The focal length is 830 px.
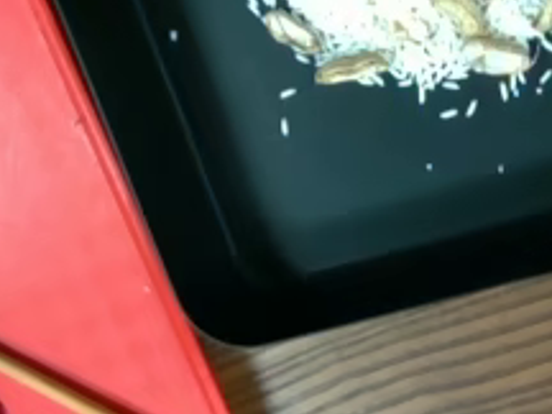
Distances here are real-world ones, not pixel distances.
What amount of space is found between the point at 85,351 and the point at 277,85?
14.8cm

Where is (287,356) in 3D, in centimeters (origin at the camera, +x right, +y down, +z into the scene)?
(0.6, 6.2, 34.6)

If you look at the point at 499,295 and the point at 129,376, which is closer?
the point at 499,295

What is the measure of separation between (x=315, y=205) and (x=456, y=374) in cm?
8.8

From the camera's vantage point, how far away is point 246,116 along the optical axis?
31.8 centimetres

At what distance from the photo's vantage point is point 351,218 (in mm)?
319

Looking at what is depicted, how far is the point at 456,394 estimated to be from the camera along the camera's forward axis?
0.331 m

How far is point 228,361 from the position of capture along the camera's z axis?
354 mm

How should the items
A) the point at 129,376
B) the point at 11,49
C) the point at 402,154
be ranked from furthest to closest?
the point at 129,376 > the point at 11,49 > the point at 402,154

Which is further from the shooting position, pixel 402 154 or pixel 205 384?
pixel 205 384

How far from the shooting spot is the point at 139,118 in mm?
313

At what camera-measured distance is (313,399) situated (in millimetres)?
348

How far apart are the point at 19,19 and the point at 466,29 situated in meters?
0.175

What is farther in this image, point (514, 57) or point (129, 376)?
point (129, 376)

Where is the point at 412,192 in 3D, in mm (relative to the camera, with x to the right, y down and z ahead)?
(52, -5, 309)

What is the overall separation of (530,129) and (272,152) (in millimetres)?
97

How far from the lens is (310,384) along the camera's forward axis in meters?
0.347

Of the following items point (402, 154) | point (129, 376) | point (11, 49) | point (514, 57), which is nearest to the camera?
point (514, 57)

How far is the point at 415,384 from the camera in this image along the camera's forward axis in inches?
13.16

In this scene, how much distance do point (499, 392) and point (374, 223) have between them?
0.278ft

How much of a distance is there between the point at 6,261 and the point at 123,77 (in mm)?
109

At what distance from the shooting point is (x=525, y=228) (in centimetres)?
30.0

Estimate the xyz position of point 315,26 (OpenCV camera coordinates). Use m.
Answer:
(0.015, -0.065, 0.299)
